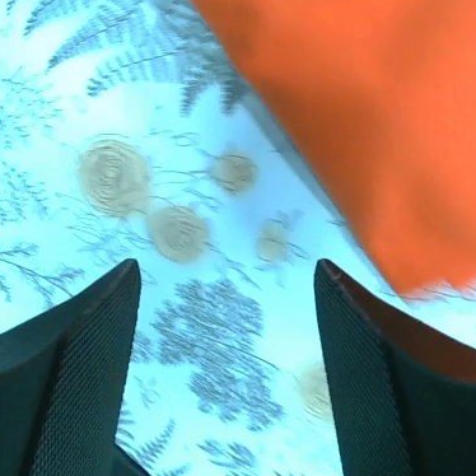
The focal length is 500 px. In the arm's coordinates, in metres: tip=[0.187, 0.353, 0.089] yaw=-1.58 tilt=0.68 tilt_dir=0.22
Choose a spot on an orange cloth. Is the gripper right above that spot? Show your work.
Orange cloth: at (438, 45)
Spot straight below the gripper: (260, 213)
Offset right in the image ≈ 0.066 m
Offset up in the image ≈ 0.069 m
Image right, in the arm's axes = (cos(yaw), sin(yaw)) = (cos(-1.58), sin(-1.58)) = (-0.009, -1.000)
Image up, in the arm's axes = (-sin(yaw), cos(yaw)) = (1.000, -0.009)
Move = offset right × image right + offset up × image up = 0.066 × (-0.009, -1.000) + 0.069 × (1.000, -0.009) = (0.068, -0.067) m
New position = tip + move = (0.187, 0.353) + (0.068, -0.067) = (0.255, 0.286) m
Length of the move = √(0.068² + (-0.067)²) = 0.095 m
Lined up (within 0.02 m)? 0.095 ≥ 0.02, so no
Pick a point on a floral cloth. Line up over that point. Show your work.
Floral cloth: at (40, 119)
Spot straight below the gripper: (260, 213)
Offset right in the image ≈ -0.103 m
Offset up in the image ≈ 0.041 m
Image right, in the arm's axes = (cos(yaw), sin(yaw)) = (cos(-1.58), sin(-1.58)) = (-0.009, -1.000)
Image up, in the arm's axes = (-sin(yaw), cos(yaw)) = (1.000, -0.009)
Move = offset right × image right + offset up × image up = -0.103 × (-0.009, -1.000) + 0.041 × (1.000, -0.009) = (0.042, 0.103) m
New position = tip + move = (0.187, 0.353) + (0.042, 0.103) = (0.229, 0.456) m
Length of the move = √(0.042² + 0.103²) = 0.111 m
Lined up before moving (within 0.02 m)? 0.111 ≥ 0.02, so no
